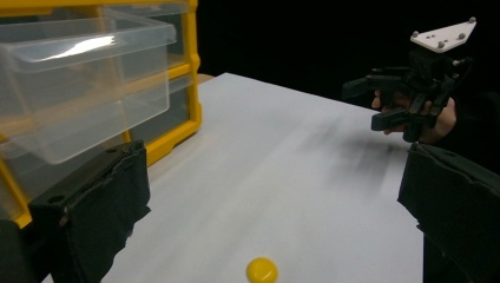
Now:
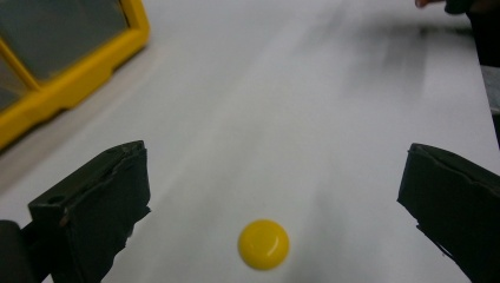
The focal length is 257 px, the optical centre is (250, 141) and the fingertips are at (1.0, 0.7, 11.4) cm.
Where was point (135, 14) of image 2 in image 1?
[195, 111]
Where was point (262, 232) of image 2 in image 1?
[262, 265]
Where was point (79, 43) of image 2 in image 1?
[160, 127]
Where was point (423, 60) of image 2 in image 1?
[385, 169]
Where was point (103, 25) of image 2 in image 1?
[175, 118]
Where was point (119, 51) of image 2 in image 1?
[181, 134]
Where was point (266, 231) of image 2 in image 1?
[265, 264]
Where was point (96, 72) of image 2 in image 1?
[164, 146]
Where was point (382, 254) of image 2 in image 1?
out of view
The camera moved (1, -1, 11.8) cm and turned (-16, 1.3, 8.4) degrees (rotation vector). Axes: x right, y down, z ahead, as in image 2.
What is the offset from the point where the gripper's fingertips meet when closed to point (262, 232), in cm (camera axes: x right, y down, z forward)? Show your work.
Match in image 1: (262, 265)
Lens distortion: small
Corrected for the turn = (262, 265) rotated by (16, -1.3, -8.4) degrees = (267, 183)
Parallax in y = 183 - 232 = -49 px
Pixels from centre = 183 - 141 = 42 px
Depth = (focal length · move down - pixels from centre · move ahead) / parallax = (257 · (-1) - 42 · 11.8) / (-49) = (-257 - 495.6) / (-49) = -752.6 / (-49) = 15.4 cm
Right of the camera = (x - centre x) · depth / focal length = (262 - 250) · 15.4 / 257 = 0.7 cm
Down from the camera = (y - centre y) · depth / focal length = (232 - 141) · 15.4 / 257 = 5.5 cm
Offset = (right, down, depth) - fingertips = (0.7, 5.5, 15.4) - (1.0, 0.7, 11.4) = (-0.3, 4.8, 4.0) cm
Is that point where the fingertips would close? no
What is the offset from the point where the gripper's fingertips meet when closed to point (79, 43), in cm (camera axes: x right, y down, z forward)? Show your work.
Match in image 1: (160, 127)
Lens distortion: small
Corrected for the turn = (160, 127) rotated by (16, -1.3, -8.4) degrees = (142, 67)
Parallax in x = 142 - 79 = 63 px
Pixels from centre = 142 - 250 = -108 px
Depth = (focal length · move right - pixels from centre · move ahead) / parallax = (257 · 1 - (-108) · 11.8) / 63 = (257 - (-1274.4)) / 63 = 1531.4 / 63 = 24.3 cm
Right of the camera ≈ -16.3 cm
Down from the camera ≈ -9.5 cm
Offset = (right, down, depth) - fingertips = (-16.3, -9.5, 24.3) - (1.0, 0.7, 11.4) = (-17.3, -10.2, 12.9) cm
Is that point where the fingertips would close? no
